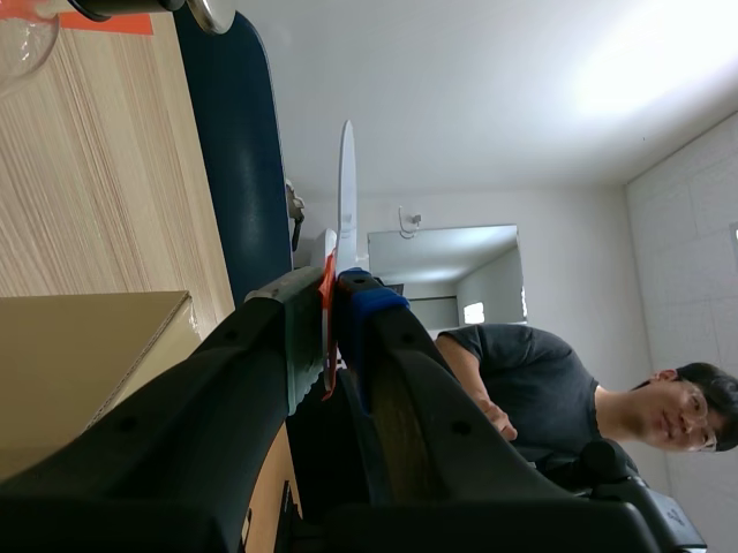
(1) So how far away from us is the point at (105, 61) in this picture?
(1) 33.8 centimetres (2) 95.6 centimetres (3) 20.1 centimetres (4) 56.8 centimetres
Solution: (1) 33.8 centimetres
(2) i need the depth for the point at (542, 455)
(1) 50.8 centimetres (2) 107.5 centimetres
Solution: (2) 107.5 centimetres
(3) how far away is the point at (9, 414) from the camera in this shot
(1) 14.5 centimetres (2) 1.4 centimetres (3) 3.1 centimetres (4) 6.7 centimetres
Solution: (1) 14.5 centimetres
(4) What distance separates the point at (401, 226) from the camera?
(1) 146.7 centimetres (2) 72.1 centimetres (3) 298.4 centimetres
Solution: (3) 298.4 centimetres
